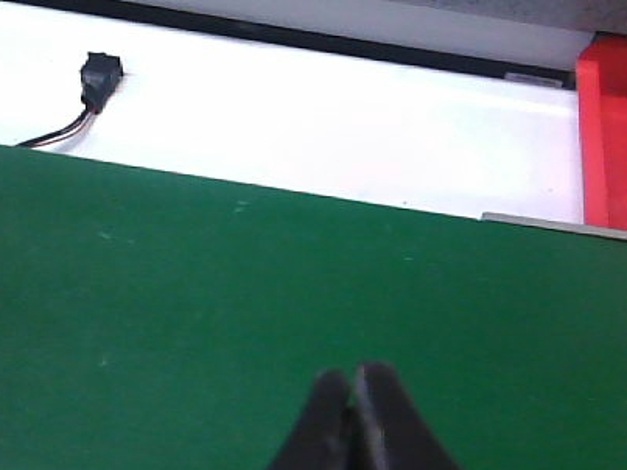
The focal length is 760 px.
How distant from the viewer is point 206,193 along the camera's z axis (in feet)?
1.158

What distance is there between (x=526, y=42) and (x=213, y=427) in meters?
0.328

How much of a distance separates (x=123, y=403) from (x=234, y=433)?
0.044m

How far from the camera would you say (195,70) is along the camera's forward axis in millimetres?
500

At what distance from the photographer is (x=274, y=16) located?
0.519 metres

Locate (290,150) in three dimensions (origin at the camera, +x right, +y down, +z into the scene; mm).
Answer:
(-14, -51, 463)

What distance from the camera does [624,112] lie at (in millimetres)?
487

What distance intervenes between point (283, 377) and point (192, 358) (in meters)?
0.037

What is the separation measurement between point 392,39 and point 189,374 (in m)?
0.296

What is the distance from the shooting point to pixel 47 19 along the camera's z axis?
0.523 meters

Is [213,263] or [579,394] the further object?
[213,263]

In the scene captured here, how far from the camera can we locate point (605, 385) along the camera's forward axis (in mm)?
306

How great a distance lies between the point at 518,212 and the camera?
441 mm

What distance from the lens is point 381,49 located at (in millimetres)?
522

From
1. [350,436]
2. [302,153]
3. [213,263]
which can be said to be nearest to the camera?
[350,436]

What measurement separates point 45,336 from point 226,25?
0.294m

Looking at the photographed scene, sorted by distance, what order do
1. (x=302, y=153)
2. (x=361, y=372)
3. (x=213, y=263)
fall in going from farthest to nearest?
(x=302, y=153) > (x=213, y=263) > (x=361, y=372)

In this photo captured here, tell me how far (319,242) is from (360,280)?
2.6 cm

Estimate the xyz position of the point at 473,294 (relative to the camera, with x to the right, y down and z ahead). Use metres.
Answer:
(0.069, 0.026, 0.328)

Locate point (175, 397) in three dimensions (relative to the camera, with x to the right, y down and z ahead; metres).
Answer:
(-0.053, 0.062, 0.297)

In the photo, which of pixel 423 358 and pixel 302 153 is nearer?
pixel 423 358

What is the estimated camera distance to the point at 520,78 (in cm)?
50.5

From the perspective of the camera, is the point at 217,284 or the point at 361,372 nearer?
the point at 361,372
